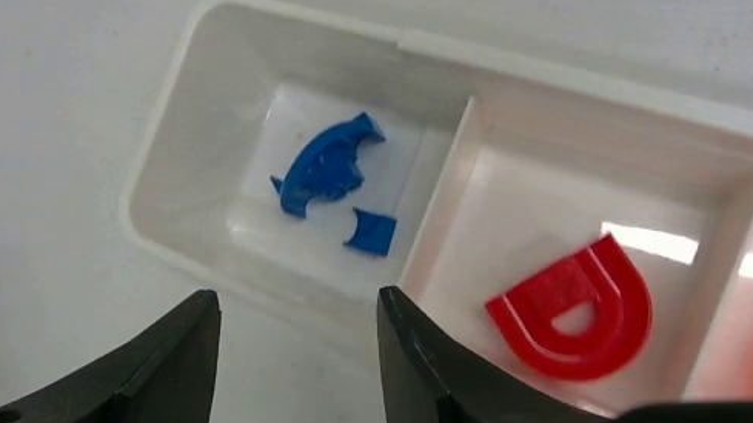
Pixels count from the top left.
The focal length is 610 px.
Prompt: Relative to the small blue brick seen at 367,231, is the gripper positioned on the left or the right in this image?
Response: Left.

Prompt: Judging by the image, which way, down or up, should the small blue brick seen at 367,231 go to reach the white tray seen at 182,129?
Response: Up.

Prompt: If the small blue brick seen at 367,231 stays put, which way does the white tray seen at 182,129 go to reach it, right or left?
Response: Right.

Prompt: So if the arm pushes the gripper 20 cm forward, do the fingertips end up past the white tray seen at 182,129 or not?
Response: Yes.

